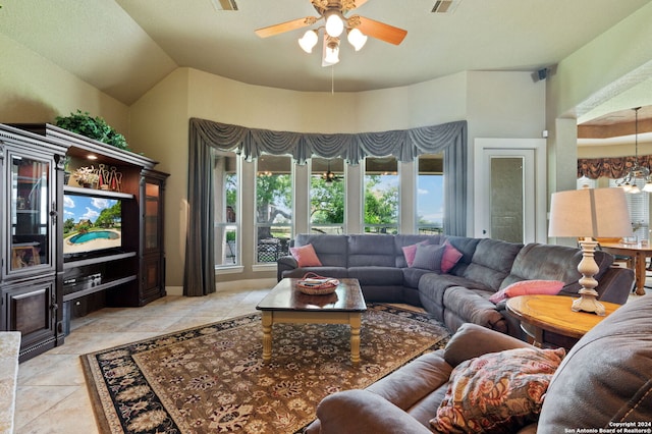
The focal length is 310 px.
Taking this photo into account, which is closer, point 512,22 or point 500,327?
point 500,327

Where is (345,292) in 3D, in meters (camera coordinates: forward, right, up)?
(2.87, 0.19, -0.71)

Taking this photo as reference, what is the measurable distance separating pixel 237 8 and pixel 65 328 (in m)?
3.59

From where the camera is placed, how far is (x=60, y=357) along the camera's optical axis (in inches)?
99.3

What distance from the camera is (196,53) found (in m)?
4.07

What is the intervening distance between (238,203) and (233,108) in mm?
1532

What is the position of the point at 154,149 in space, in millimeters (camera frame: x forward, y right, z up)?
(4605, -2587, 1021)

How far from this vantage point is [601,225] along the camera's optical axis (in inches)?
61.9

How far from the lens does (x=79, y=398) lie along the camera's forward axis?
1.93 meters

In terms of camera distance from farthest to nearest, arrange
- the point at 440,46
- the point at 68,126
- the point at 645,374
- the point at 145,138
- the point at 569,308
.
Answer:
the point at 145,138 → the point at 440,46 → the point at 68,126 → the point at 569,308 → the point at 645,374

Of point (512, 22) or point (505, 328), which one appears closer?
point (505, 328)

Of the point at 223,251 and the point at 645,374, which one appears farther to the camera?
the point at 223,251

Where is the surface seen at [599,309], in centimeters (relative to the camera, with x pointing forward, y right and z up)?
(167, 150, -50)

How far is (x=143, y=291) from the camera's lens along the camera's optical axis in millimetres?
3998

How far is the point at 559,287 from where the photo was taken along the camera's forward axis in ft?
7.19

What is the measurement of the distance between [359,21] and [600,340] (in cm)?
262

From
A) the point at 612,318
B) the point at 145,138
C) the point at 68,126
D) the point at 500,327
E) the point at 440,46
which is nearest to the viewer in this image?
the point at 612,318

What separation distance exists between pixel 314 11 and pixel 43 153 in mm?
2867

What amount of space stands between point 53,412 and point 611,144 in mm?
10038

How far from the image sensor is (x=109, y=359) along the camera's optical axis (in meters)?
2.46

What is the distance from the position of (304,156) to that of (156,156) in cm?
227

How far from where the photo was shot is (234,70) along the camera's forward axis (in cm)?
456

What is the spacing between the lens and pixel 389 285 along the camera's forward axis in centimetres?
408
